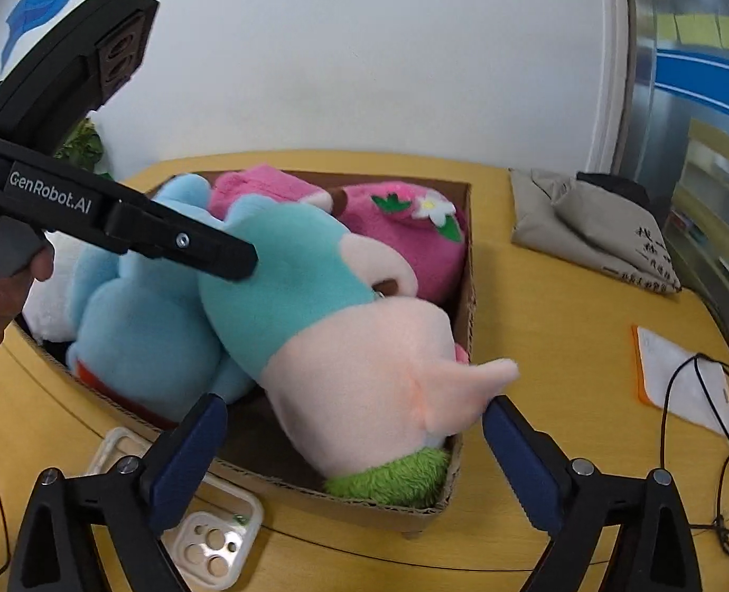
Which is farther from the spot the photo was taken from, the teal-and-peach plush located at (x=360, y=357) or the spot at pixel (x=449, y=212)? spot at pixel (x=449, y=212)
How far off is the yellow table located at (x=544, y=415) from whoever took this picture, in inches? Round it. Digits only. 9
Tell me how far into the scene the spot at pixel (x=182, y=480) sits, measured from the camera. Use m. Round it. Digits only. 0.07
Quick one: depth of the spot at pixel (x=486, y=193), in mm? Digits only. 555
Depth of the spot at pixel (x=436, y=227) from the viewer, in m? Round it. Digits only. 0.21
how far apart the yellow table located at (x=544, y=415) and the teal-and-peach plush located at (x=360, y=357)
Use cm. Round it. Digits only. 19
